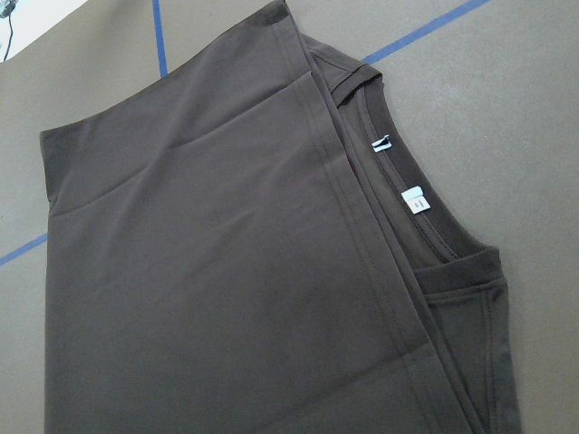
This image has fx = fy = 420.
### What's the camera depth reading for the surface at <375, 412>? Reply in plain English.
The camera sees the surface at <375, 412> at a depth of 24.8 cm.

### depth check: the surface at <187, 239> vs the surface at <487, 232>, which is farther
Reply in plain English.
Of the surface at <187, 239> and the surface at <487, 232>, the more distant from the viewpoint is the surface at <187, 239>.

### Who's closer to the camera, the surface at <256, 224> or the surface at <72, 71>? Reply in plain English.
Comparing how far the surface at <256, 224> and the surface at <72, 71> are from the camera, the nearer is the surface at <256, 224>.

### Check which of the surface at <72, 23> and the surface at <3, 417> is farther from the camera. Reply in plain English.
Seen from the camera, of the surface at <72, 23> and the surface at <3, 417> the further one is the surface at <72, 23>.

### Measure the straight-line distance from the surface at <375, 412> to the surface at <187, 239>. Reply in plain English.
The surface at <375, 412> and the surface at <187, 239> are 20.7 cm apart.

